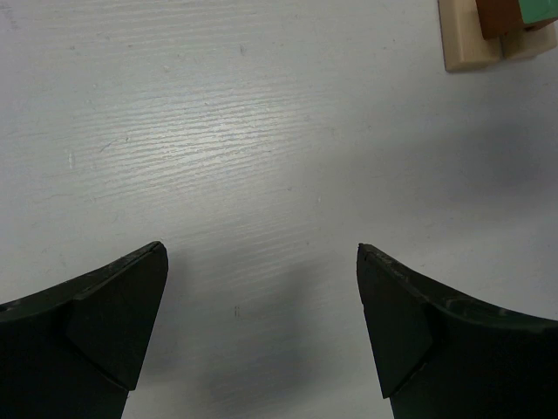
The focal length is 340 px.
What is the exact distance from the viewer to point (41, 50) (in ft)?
0.579

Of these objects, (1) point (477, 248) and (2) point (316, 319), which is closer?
(2) point (316, 319)

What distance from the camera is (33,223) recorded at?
6.98 inches

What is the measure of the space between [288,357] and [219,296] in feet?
0.187

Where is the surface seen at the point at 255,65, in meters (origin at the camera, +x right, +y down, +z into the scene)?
(-0.010, -0.086, 0.200)

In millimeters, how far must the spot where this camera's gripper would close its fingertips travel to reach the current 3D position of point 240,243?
52

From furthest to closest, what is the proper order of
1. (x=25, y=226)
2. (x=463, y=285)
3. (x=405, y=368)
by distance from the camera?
(x=463, y=285)
(x=25, y=226)
(x=405, y=368)

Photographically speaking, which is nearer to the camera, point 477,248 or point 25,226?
point 25,226

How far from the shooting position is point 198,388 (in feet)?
0.644

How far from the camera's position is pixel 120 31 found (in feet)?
0.605

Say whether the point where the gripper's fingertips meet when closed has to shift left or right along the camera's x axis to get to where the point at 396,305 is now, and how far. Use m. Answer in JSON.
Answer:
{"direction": "right", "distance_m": 0.042}

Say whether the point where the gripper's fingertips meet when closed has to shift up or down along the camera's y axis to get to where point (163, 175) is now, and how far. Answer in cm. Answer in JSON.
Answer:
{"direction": "up", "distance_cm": 3.7}

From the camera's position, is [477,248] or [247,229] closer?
[247,229]

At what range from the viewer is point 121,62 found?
0.606ft

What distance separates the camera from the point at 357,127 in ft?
0.702

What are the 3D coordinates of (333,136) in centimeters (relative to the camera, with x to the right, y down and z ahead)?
(3.8, -4.7, 21.1)

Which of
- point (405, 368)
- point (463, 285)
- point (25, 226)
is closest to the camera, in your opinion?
point (405, 368)

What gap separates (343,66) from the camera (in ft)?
0.693

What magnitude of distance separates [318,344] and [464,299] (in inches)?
5.57

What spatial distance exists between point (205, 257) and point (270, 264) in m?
0.038

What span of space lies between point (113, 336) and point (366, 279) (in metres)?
0.091

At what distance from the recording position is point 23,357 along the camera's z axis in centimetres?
6.5

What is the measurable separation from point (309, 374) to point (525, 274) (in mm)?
171

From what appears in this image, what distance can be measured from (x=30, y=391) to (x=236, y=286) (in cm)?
13.4

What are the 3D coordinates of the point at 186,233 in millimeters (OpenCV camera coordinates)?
(-49, 12, 193)

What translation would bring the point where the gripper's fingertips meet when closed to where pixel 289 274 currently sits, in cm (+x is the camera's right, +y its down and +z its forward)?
(1.6, 2.0, 5.7)

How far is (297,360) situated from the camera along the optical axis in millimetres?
208
